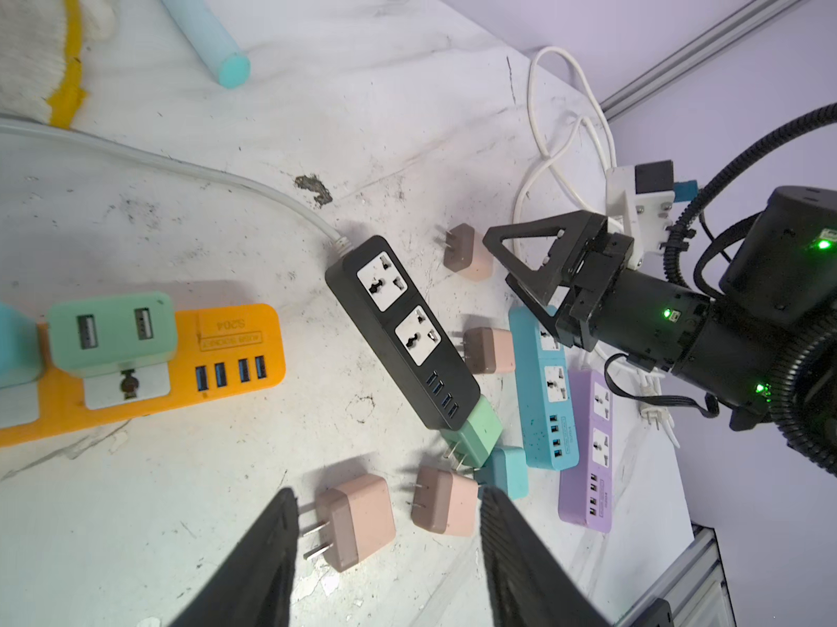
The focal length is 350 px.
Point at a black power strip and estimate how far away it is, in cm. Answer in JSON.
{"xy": [370, 283], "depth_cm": 26.7}
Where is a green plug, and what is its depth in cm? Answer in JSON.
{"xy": [475, 438], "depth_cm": 30.0}
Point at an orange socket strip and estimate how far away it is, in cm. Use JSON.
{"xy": [227, 334], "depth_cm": 20.5}
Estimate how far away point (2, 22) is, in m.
0.189
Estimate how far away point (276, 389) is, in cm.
24.5
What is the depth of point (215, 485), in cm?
21.4
